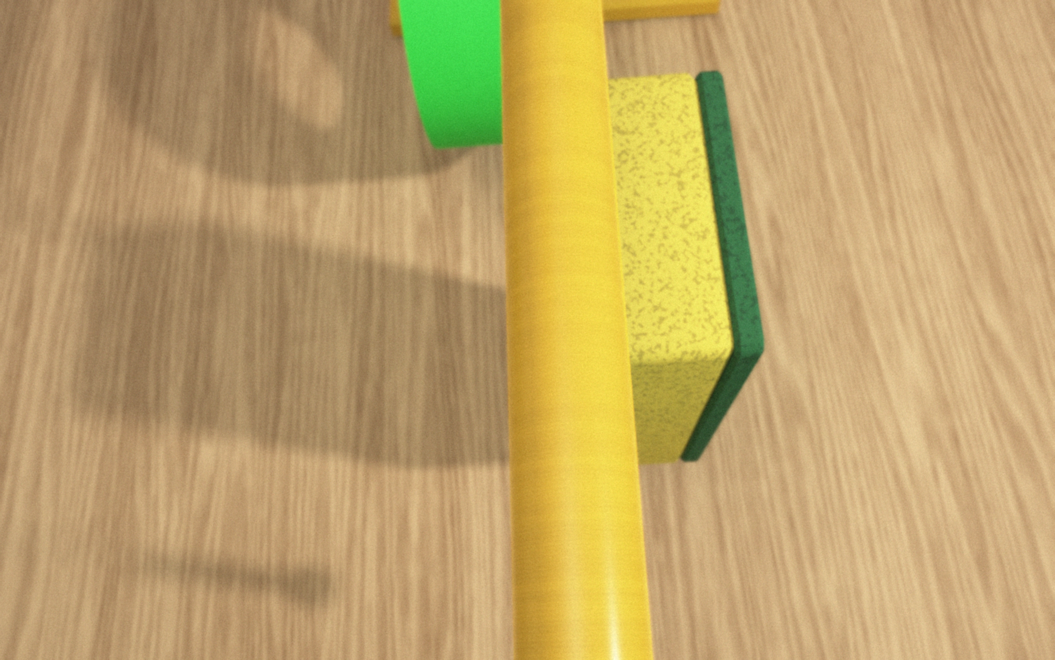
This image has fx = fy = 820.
- I want to know how far the point at x=876, y=445 is from the camera.
- 0.320 metres.
- Now find how far the sponge at x=682, y=260 is from the point at x=591, y=198.
- 0.055 metres.
- Which of these is closer to the viewer: the sponge at x=682, y=260 or the point at x=536, y=248?
- The point at x=536, y=248.
